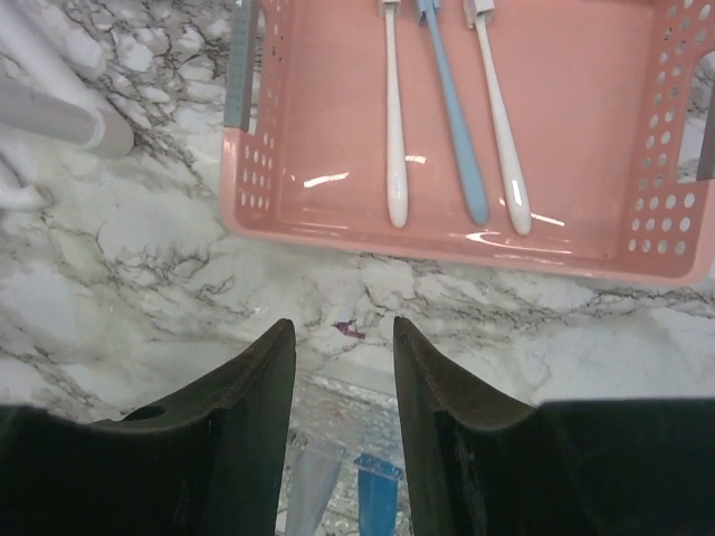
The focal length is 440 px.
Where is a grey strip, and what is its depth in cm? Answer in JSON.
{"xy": [240, 61], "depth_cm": 25.7}
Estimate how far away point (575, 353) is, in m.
0.348
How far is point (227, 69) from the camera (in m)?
0.340
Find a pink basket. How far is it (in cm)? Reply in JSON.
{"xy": [336, 213], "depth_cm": 34.1}
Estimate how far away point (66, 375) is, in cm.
37.0
